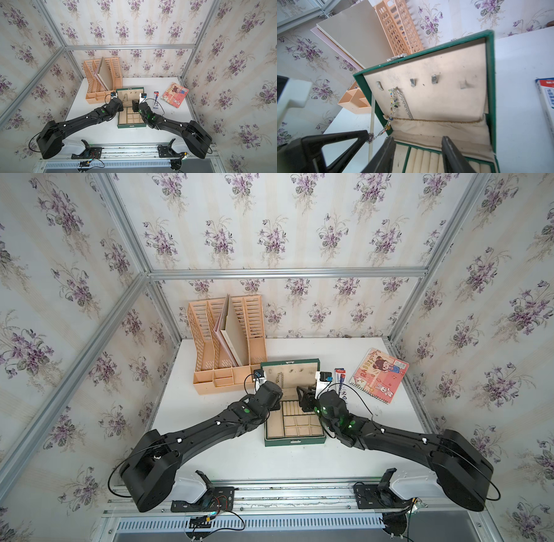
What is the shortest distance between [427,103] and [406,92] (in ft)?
0.149

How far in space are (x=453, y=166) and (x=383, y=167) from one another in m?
0.051

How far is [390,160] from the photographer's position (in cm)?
9.0

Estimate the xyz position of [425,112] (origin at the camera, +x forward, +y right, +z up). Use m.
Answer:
(0.193, 0.019, -0.049)

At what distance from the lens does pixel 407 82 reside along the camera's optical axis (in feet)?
0.570

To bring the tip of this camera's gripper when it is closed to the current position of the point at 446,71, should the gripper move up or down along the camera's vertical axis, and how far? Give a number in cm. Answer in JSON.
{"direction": "up", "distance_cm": 6.9}

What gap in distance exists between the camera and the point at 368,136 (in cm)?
17.7

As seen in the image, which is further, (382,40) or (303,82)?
(382,40)

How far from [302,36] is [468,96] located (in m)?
0.761

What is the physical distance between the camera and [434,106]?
17.8 cm

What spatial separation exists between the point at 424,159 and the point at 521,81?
306 mm

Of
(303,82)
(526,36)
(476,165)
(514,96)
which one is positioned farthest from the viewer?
(526,36)

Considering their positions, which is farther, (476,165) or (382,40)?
(382,40)

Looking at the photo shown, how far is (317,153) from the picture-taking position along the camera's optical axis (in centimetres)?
11.7

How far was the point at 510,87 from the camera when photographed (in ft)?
0.843

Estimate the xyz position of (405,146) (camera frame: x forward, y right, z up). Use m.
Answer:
(0.221, -0.026, -0.128)

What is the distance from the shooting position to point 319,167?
116 millimetres

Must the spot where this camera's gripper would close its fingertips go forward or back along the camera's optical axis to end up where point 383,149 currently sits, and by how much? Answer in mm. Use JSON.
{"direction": "back", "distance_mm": 19}

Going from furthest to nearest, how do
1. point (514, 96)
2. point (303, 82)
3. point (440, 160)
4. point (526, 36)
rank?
point (526, 36), point (514, 96), point (440, 160), point (303, 82)

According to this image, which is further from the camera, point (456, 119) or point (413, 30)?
point (413, 30)

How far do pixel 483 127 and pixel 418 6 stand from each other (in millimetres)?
491

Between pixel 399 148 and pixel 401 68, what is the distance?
6.96 inches

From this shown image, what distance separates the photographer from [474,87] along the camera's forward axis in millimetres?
134

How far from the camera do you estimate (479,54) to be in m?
0.115

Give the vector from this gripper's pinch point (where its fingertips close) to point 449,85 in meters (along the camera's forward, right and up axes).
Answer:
(0.052, 0.049, 0.051)

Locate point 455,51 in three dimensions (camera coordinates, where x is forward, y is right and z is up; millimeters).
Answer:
(122, 50, 40)

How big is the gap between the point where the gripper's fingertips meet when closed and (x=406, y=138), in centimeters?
15.3
